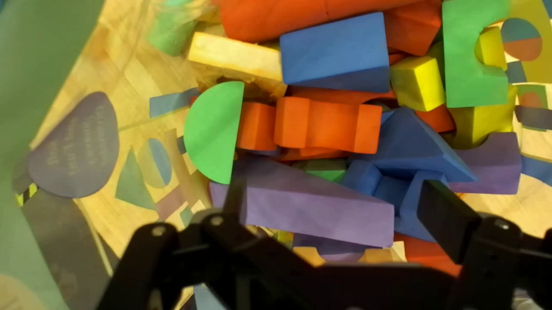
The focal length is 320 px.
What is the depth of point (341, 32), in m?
0.214
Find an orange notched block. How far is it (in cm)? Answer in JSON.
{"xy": [330, 125], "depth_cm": 24.7}
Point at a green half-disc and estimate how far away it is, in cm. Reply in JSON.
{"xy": [213, 133], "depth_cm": 24.0}
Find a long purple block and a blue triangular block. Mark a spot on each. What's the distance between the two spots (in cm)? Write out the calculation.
Long purple block: pixel (319, 211), depth ≈ 24.5 cm
Blue triangular block: pixel (414, 147), depth ≈ 23.5 cm
Gap in the image plane ≈ 8.5 cm
Depth gap = 24.5 − 23.5 = 1.0 cm
Distance = √(gap in the image plane² + depth gap²) = √(8.5² + 1.0²) = 8.6 cm
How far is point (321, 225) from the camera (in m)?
0.249
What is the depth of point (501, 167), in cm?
24.7
